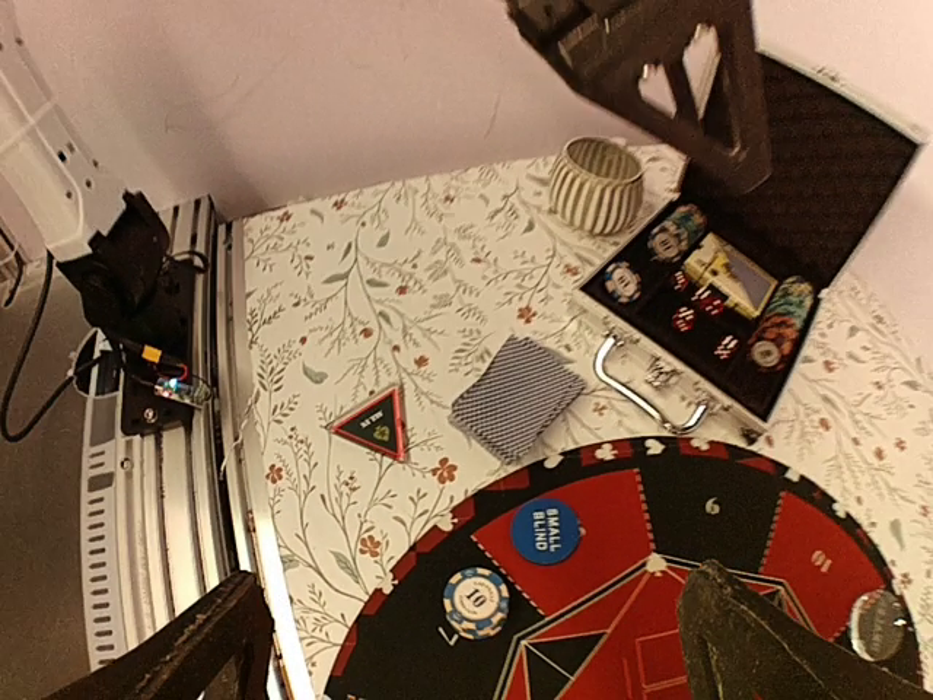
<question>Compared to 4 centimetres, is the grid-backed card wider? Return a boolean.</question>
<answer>True</answer>
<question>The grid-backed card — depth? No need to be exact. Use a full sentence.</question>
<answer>The distance from the camera to the grid-backed card comes out to 37 centimetres.</answer>
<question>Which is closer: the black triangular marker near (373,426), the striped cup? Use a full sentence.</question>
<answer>Comparing how far the black triangular marker near (373,426) and the striped cup are from the camera, the nearer is the black triangular marker.</answer>
